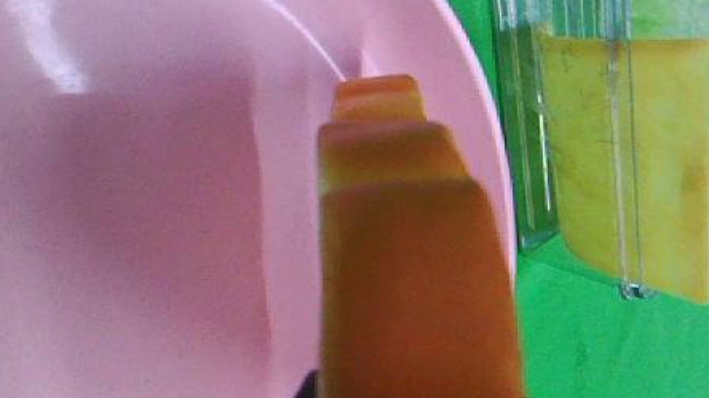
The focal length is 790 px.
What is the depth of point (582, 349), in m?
0.33
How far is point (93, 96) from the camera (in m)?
0.16
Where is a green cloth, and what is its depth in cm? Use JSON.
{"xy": [663, 389], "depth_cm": 39.8}
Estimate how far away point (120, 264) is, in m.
0.17
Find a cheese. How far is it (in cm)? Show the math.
Location: (663, 192)
Edge pixels: (625, 44), (633, 280)
Span in pixels = √((633 - 625)² + (280 - 44)²) = 236 px
Real span ≈ 7.5 cm
Depth = focal length × real span / span in pixels = 790 × 7.5 / 236 = 25.1 cm
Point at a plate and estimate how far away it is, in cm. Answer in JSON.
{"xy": [126, 40], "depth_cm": 16.1}
